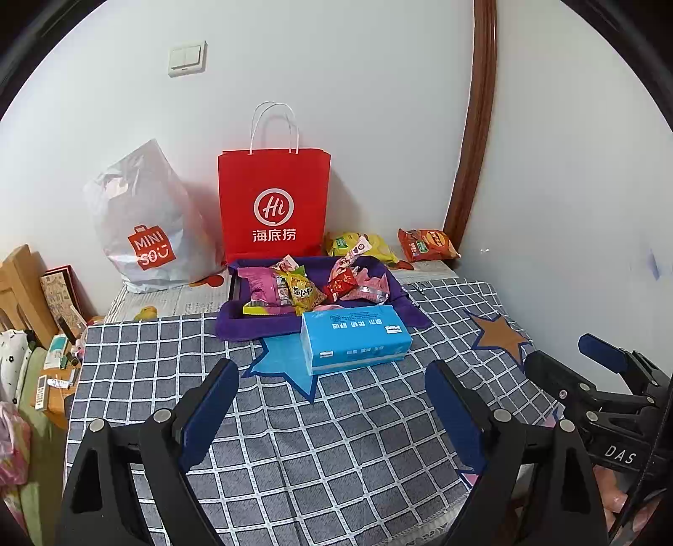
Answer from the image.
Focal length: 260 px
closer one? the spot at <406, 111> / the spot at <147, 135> spot at <147, 135>
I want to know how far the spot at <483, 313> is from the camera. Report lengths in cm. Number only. 53.4
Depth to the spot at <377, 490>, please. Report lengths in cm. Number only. 23.5
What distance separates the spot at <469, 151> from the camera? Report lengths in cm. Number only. 62.7
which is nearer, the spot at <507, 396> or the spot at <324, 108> spot at <507, 396>
